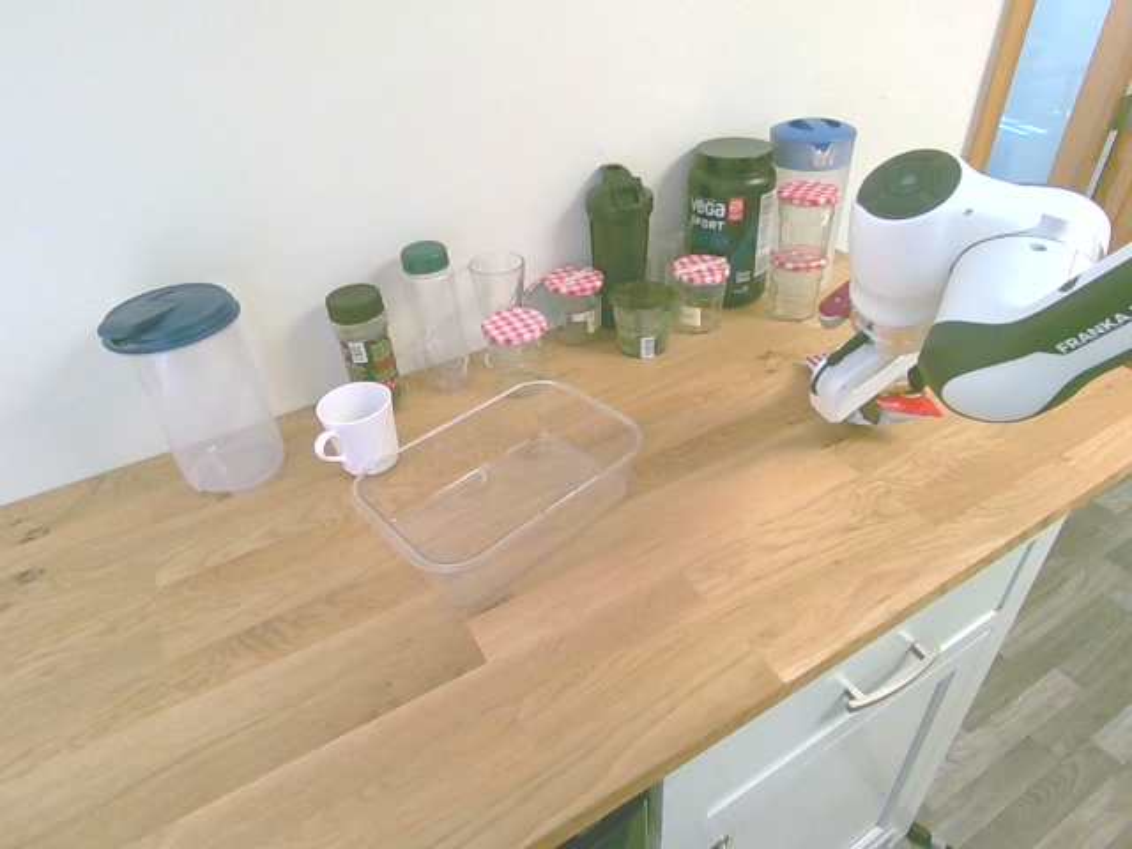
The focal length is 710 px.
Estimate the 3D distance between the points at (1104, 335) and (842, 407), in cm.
27.8
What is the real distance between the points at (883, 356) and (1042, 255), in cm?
18.2
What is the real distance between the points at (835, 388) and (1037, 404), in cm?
19.1
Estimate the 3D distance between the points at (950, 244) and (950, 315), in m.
0.058
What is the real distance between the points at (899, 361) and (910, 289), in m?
0.143
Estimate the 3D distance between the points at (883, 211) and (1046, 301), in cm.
12.8
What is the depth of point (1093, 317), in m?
0.411
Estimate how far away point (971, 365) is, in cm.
47.9
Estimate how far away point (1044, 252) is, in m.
0.485
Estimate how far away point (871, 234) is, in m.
0.529
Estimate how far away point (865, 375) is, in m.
0.672
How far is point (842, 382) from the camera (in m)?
0.653
